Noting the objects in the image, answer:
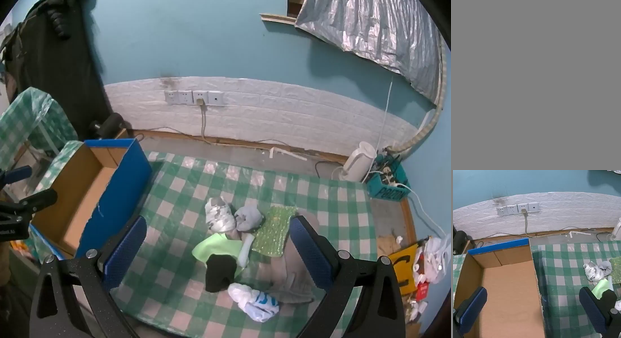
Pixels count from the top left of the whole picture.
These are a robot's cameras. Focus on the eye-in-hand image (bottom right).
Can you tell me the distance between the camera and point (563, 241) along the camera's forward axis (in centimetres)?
101.1

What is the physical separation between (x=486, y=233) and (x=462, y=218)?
28.8 cm

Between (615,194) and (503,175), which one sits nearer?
(503,175)

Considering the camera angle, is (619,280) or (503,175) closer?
(619,280)

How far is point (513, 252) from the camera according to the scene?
379mm

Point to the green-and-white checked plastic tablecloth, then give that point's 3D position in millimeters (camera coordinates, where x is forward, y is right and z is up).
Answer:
(569, 277), at (375, 115, -83)

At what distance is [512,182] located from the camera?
26.46 inches

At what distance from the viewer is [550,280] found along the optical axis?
14.09 inches

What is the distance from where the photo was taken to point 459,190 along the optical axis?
2.064 ft

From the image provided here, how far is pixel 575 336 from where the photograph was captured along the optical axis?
0.800ft

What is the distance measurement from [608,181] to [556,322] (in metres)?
1.03

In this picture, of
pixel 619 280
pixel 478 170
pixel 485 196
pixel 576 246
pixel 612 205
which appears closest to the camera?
pixel 619 280

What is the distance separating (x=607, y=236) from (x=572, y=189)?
0.64 metres

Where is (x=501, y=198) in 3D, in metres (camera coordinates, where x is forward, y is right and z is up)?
(0.761, -0.267, 0.427)

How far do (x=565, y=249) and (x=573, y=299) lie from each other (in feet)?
0.66

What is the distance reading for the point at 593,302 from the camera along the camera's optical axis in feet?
0.25

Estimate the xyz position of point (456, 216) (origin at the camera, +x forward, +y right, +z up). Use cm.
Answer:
(80.0, -74.4, 34.8)

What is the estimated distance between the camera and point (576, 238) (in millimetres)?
1023
